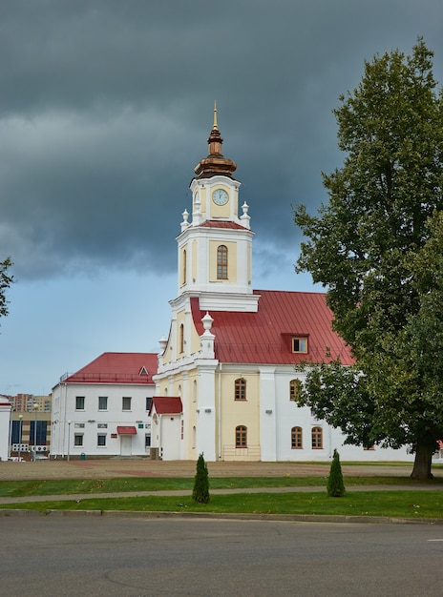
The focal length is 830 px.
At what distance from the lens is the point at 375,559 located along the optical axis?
1202cm

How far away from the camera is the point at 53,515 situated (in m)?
20.5

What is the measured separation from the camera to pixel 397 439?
34750 millimetres

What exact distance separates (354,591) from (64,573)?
3.64m

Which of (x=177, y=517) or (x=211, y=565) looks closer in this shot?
(x=211, y=565)

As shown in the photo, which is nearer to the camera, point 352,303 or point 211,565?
point 211,565

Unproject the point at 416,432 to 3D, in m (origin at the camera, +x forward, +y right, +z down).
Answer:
(33.31, 7.80, 5.36)

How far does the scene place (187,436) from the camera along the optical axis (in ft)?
212

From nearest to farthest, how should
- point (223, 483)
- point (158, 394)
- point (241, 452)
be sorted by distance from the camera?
point (223, 483)
point (241, 452)
point (158, 394)

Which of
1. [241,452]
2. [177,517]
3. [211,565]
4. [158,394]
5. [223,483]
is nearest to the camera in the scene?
[211,565]

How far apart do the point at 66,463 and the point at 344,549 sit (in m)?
39.9

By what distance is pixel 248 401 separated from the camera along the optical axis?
63.8 meters

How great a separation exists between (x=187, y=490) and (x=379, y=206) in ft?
48.0

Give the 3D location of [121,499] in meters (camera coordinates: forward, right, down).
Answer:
(23.27, -2.78, 5.61)

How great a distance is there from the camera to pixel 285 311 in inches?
2749

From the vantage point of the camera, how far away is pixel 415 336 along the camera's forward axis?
28.0 meters

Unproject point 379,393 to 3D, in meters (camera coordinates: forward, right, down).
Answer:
(30.80, 5.84, 3.51)

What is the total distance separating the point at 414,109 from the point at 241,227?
36362mm

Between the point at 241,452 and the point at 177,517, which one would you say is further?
the point at 241,452

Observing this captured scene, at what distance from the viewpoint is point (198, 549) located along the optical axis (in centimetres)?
1314

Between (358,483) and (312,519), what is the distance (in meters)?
12.8

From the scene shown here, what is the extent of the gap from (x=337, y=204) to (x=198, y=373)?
29.9m

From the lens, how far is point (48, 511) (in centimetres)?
2062
